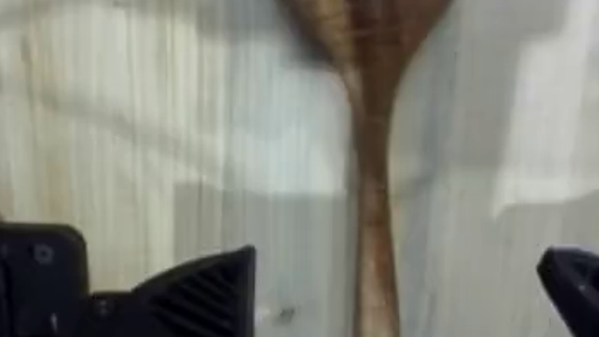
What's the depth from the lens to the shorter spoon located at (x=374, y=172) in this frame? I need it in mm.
Approx. 253 mm.
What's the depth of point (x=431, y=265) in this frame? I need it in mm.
Approx. 262 mm.
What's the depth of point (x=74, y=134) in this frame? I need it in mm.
Approx. 254 mm.
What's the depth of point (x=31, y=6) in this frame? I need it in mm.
Approx. 247 mm.
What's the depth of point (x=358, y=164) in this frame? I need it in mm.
Approx. 255 mm.
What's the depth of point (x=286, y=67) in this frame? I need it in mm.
Approx. 251 mm.
